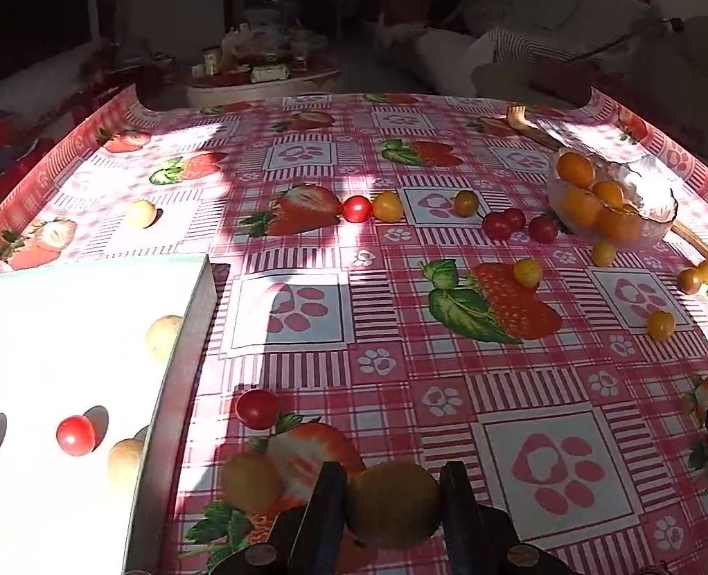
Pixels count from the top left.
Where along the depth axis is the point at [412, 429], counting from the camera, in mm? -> 189 mm.
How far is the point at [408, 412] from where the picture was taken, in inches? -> 7.8 in.
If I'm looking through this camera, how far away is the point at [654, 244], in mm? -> 298 mm.
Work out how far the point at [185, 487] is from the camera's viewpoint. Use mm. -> 166 mm.
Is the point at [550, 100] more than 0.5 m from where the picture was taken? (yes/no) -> Yes.
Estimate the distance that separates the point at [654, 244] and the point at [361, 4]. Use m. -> 4.396 m.
